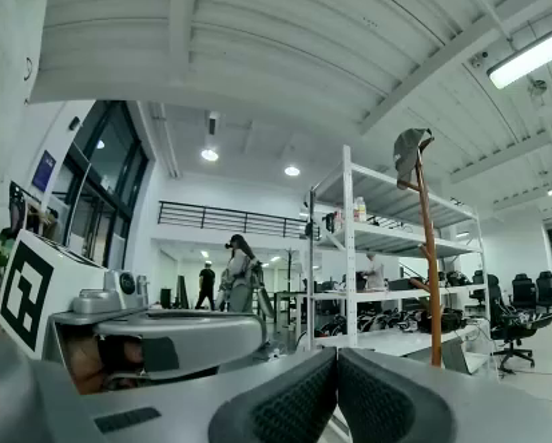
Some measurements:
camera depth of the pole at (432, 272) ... 0.5 metres
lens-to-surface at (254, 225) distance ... 6.0 metres
